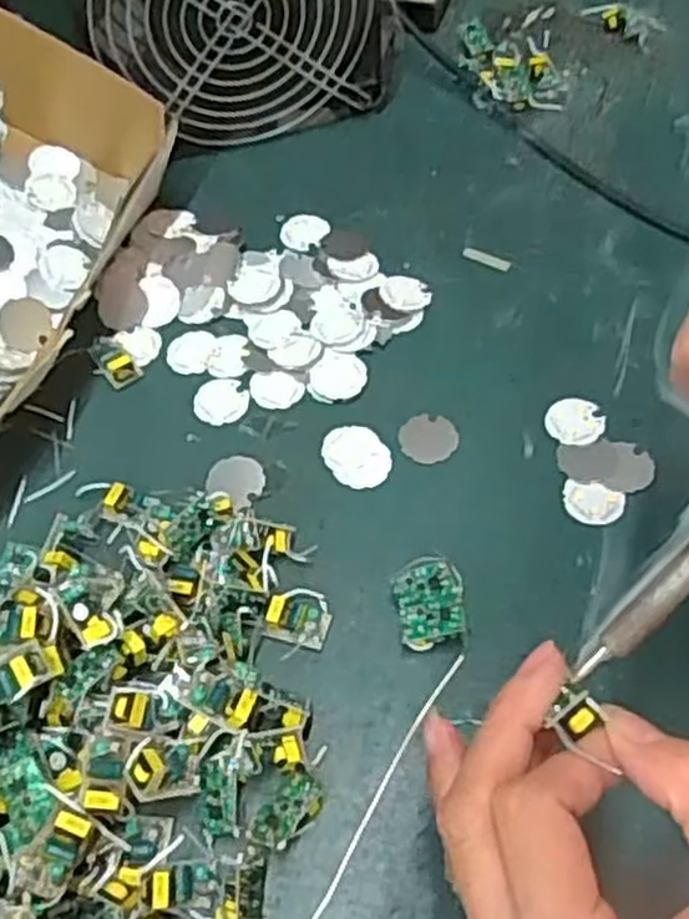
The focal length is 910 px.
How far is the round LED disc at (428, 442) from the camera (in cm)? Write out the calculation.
Opposite edges: (397, 439), (459, 439)
Real size: about 2.7 cm
Apparent size = 459 - 397 = 62 px
Depth = focal length * real size / apparent size = 910 * 2.7 / 62 = 39.6 cm
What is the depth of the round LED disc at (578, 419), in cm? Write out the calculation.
Opposite edges: (543, 422), (606, 422)
Real size: about 2.7 cm
Apparent size = 606 - 543 = 63 px
Depth = focal length * real size / apparent size = 910 * 2.7 / 63 = 39.0 cm
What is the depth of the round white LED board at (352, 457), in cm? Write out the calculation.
Opposite edges: (321, 456), (391, 456)
Real size: about 3.0 cm
Apparent size = 391 - 321 = 70 px
Depth = focal length * real size / apparent size = 910 * 3.0 / 70 = 39.0 cm
